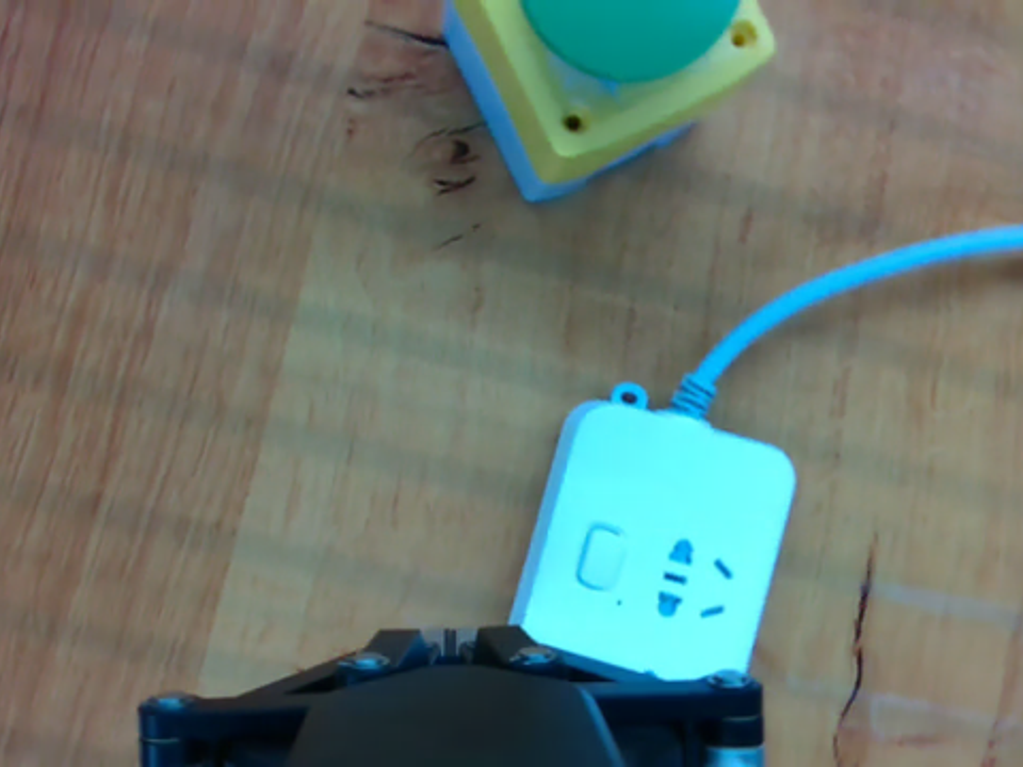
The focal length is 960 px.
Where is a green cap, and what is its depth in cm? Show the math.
Pixel: (631, 41)
Opposite edges: (544, 41), (717, 41)
Apparent span = 717 - 544 = 173 px
Physical span ≈ 4.5 cm
Depth = focal length · physical span / apparent span = 960 · 4.5 / 173 = 25.0 cm
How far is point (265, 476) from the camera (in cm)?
32.3
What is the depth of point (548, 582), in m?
0.298
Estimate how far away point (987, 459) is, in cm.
34.4
